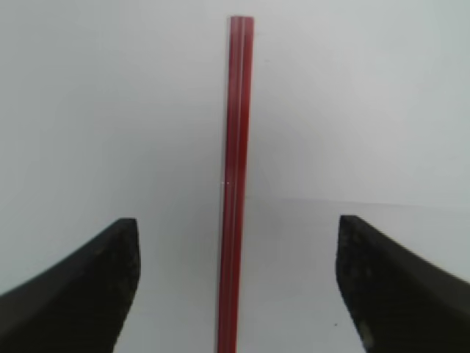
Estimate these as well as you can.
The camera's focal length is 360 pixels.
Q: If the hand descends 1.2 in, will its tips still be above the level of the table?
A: yes
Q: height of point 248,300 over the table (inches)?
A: 0.0 in
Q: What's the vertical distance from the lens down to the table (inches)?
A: 6.9 in
